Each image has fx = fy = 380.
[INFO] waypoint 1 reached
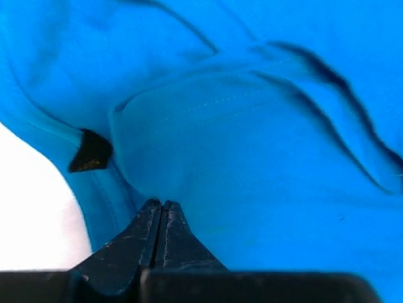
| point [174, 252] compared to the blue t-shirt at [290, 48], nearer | point [174, 252] |
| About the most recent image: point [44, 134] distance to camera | 15.0 centimeters |
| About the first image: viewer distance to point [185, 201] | 16.8 centimeters |
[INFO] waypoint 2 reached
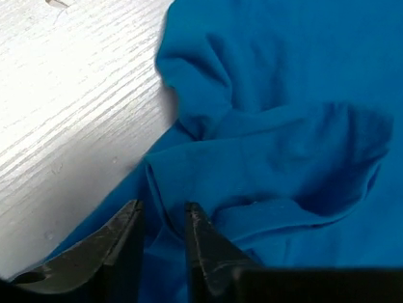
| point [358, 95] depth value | 22.1 centimeters |
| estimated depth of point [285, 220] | 16.8 centimeters |
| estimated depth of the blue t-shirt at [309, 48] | 20.8 centimeters |
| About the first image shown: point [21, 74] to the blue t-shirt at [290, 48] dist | 10.6 centimeters |
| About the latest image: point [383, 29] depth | 22.5 centimeters |
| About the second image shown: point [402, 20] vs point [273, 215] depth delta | 6.0 centimeters |
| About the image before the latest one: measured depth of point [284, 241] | 18.1 centimeters |
